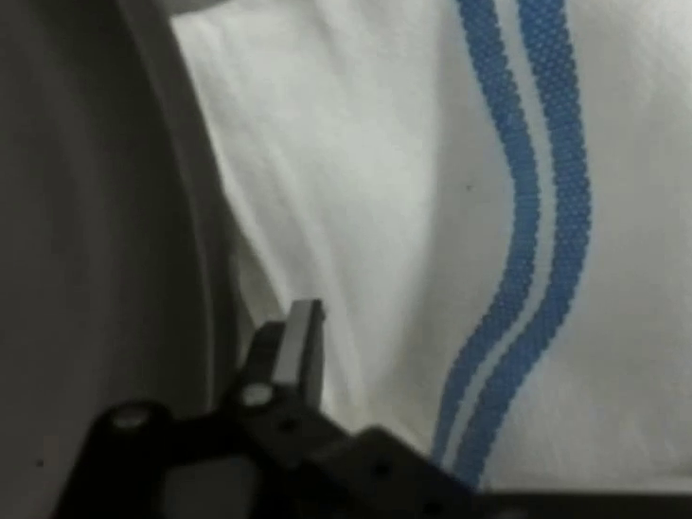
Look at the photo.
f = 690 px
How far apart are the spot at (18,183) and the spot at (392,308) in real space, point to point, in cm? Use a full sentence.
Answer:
The direct distance between the spot at (18,183) and the spot at (392,308) works out to 9.7 centimeters.
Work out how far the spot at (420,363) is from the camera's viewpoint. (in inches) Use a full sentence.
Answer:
In camera coordinates, the spot at (420,363) has a depth of 7.0 inches.
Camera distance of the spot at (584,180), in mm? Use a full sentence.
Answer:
In this image, the depth of the spot at (584,180) is roughly 142 millimeters.
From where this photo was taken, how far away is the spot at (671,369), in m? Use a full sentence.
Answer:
From the lens, the spot at (671,369) is about 0.127 meters away.
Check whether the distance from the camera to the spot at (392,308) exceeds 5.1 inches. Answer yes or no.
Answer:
yes
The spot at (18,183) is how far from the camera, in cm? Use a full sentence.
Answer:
In this image, the depth of the spot at (18,183) is roughly 17.4 centimeters.
